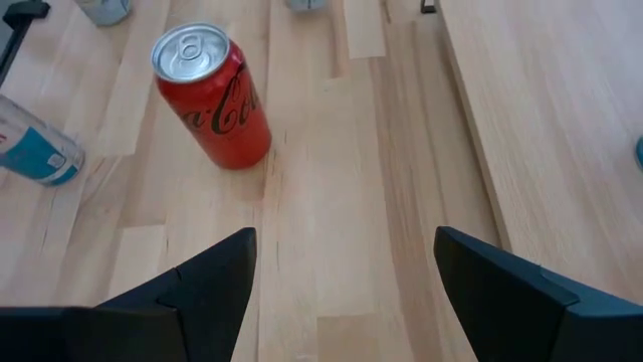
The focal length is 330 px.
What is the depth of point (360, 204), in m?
0.294
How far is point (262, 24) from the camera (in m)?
0.404
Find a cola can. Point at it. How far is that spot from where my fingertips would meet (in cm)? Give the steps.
Where the fingertips would meet: at (350, 238), depth ≈ 10.9 cm
Cola can: at (213, 96), depth ≈ 22.1 cm
Ahead = object depth - fingertip depth = 22.1 - 10.9 = 11.2 cm
Right of the fingertips ≈ -8.2 cm
Down from the fingertips ≈ -7.7 cm
Straight-line distance = sqrt(ahead^2 + right^2 + down^2) = sqrt(11.2^2 + (-8.2)^2 + (-7.7)^2) = 15.9 cm
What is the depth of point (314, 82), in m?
0.357
